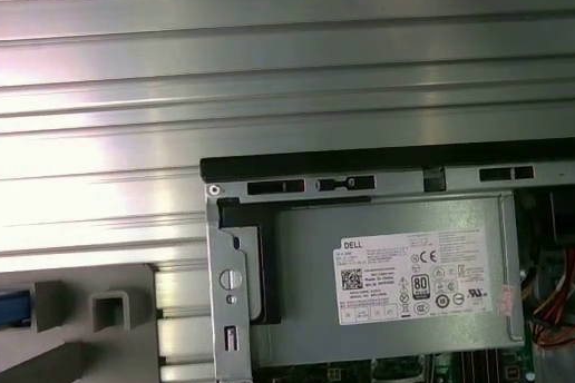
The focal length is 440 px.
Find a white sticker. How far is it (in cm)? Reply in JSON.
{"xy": [409, 275], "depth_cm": 21.7}
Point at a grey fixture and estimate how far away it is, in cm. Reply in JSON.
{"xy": [57, 359], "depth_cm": 31.9}
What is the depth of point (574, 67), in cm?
38.2
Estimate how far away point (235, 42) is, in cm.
37.5
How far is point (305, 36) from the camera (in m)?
0.376
